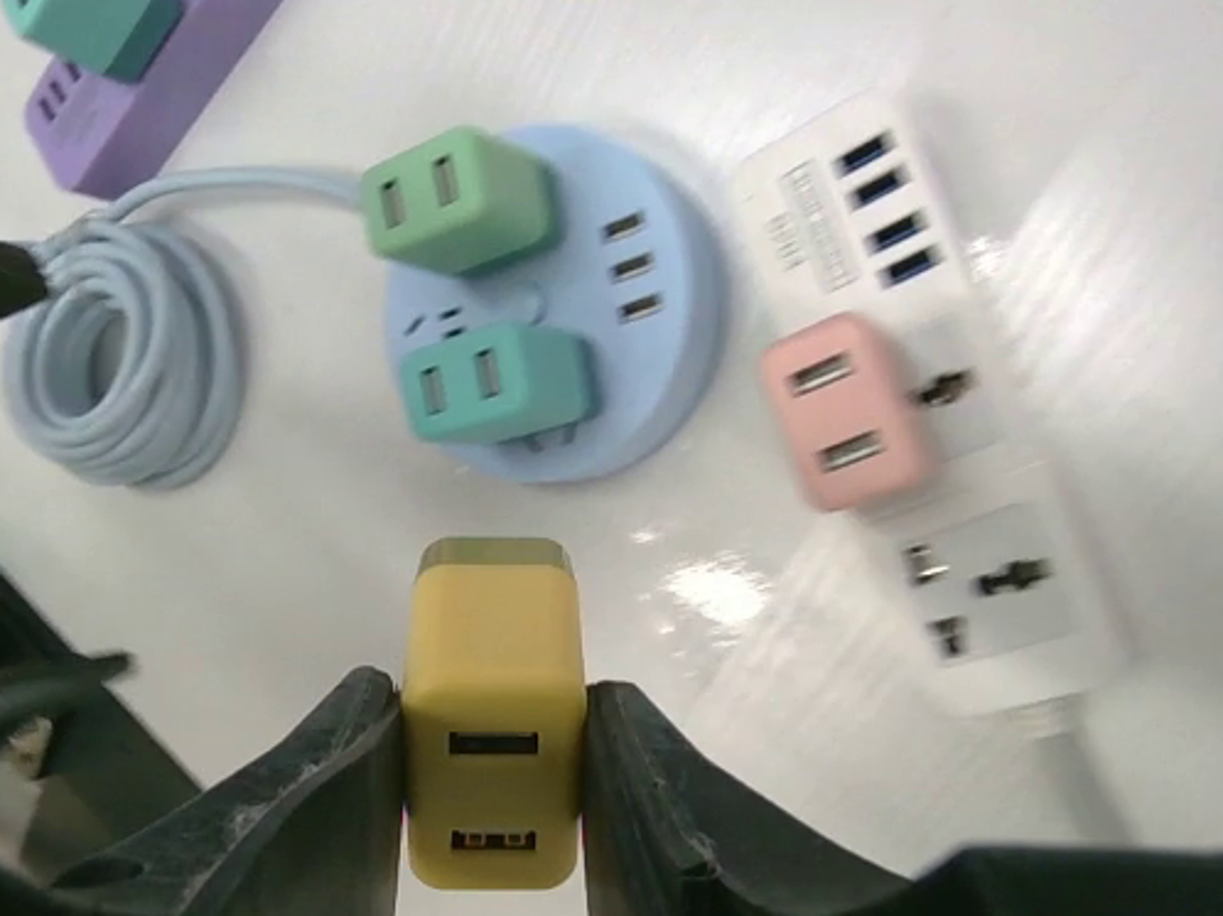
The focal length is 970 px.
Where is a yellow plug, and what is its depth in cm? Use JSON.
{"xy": [494, 723], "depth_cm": 12.9}
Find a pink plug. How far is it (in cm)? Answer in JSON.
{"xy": [843, 408], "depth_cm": 20.5}
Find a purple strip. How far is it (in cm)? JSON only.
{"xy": [200, 35], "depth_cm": 36.0}
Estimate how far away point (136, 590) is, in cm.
44.6
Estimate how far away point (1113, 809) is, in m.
0.253
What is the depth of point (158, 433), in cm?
38.4
